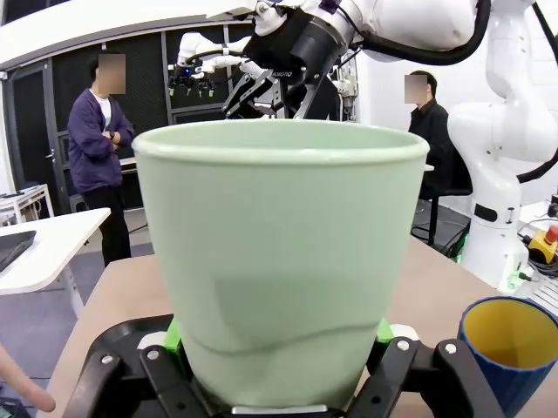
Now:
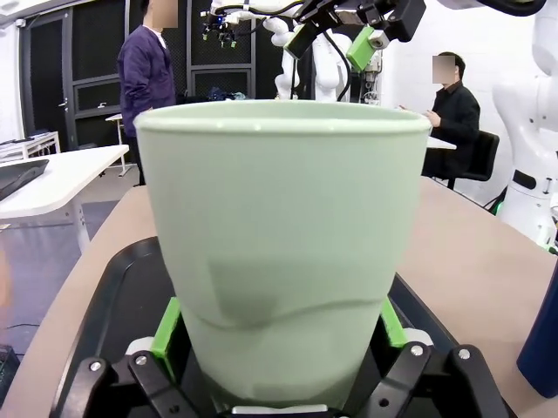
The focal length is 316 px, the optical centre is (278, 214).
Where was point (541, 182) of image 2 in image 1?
[503, 213]
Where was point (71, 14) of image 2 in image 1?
[50, 65]
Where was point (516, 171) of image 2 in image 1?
[477, 205]
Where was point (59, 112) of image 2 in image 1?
[47, 164]
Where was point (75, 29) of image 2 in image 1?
[55, 79]
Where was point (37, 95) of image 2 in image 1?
[23, 148]
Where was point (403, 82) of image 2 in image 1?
[380, 104]
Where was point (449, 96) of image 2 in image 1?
[423, 116]
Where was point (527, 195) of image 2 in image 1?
[489, 228]
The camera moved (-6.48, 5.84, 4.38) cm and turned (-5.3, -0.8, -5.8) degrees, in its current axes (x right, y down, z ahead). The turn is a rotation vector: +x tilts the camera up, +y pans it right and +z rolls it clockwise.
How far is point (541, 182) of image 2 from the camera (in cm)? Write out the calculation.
Match in image 1: (503, 213)
Lens distortion: too large to triangulate
Depth by eye ≈ 46.4 cm
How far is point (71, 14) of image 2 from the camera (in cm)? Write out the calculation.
Match in image 1: (50, 65)
Lens distortion: too large to triangulate
Depth by eye ≈ 304.6 cm
